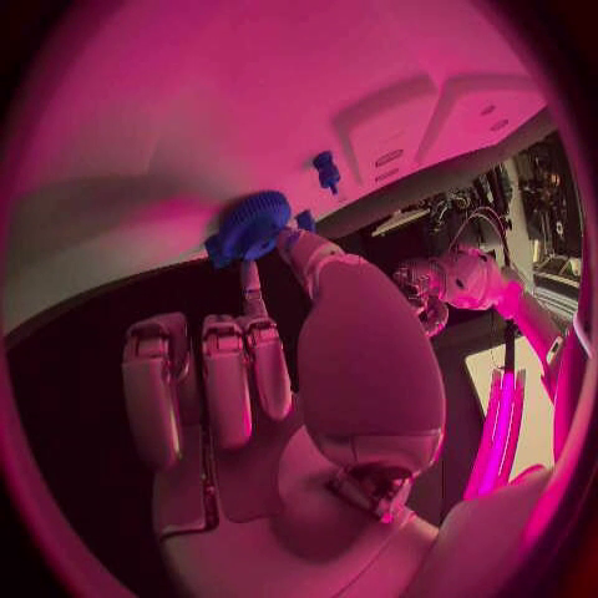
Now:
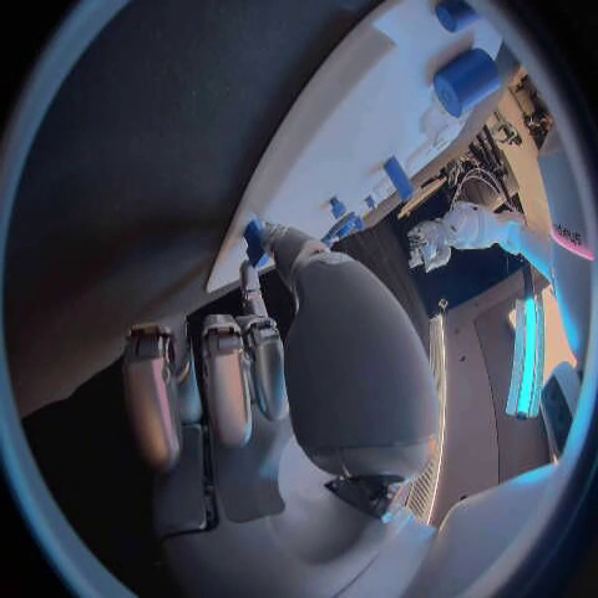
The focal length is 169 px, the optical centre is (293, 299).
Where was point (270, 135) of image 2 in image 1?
out of view
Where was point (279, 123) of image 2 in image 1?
out of view
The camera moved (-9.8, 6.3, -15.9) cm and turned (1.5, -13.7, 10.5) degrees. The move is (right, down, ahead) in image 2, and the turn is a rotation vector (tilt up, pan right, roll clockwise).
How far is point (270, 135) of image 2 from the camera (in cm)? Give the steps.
Same point in image 1: out of view, so can't triangulate
Depth by eye ≈ 7.3 cm
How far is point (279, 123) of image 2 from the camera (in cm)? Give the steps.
Same point in image 1: out of view, so can't triangulate
Depth by eye ≈ 6.9 cm
